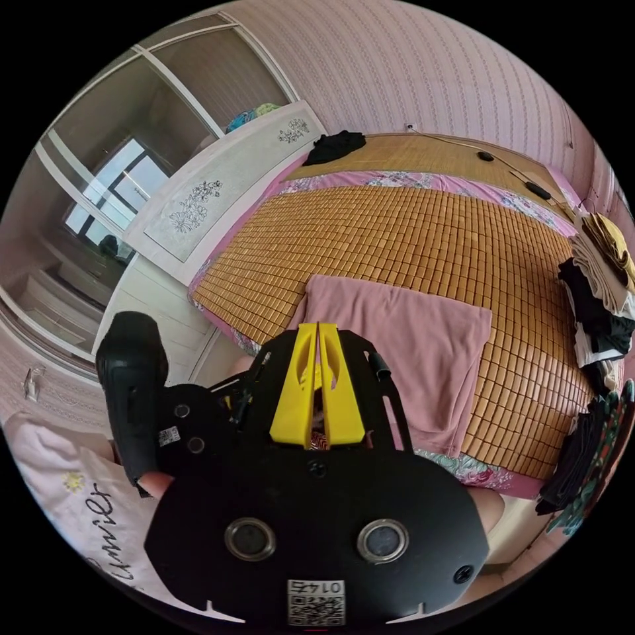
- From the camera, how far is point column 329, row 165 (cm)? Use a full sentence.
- Point column 329, row 165 appears at a camera distance of 88 cm.
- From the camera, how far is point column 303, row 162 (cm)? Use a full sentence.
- Point column 303, row 162 appears at a camera distance of 105 cm.
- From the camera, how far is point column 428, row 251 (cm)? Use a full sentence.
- Point column 428, row 251 appears at a camera distance of 42 cm.
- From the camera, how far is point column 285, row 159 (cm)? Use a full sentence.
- Point column 285, row 159 appears at a camera distance of 101 cm.
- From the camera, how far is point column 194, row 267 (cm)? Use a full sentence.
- Point column 194, row 267 appears at a camera distance of 90 cm.
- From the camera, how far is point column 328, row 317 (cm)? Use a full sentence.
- Point column 328, row 317 appears at a camera distance of 41 cm.
